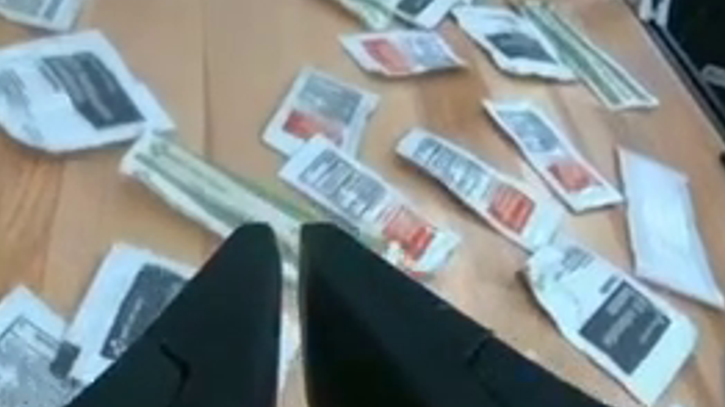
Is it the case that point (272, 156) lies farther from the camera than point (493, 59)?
No
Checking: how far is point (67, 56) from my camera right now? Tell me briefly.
Along the camera's viewing axis, point (67, 56) is 0.294 m out.
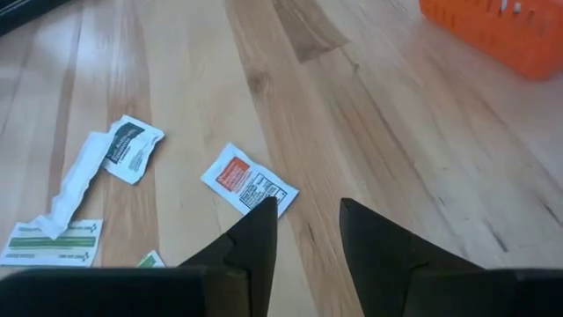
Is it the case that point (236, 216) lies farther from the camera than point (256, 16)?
No
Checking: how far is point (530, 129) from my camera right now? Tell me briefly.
Along the camera's viewing axis, point (530, 129) is 0.149 m out.
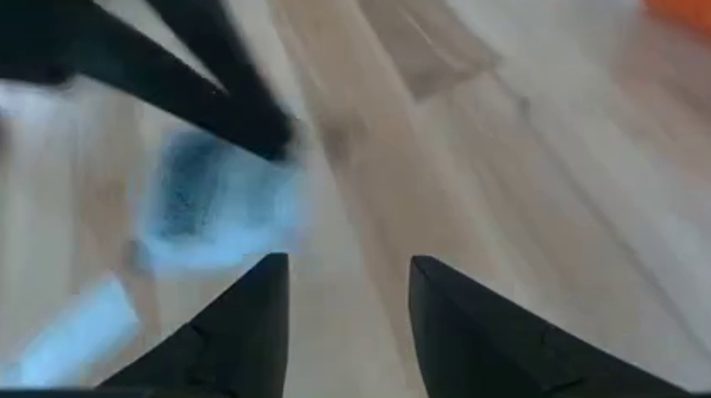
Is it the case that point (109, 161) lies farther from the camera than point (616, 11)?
Yes
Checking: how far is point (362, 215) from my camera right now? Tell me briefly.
Along the camera's viewing axis, point (362, 215) is 0.213 m out.
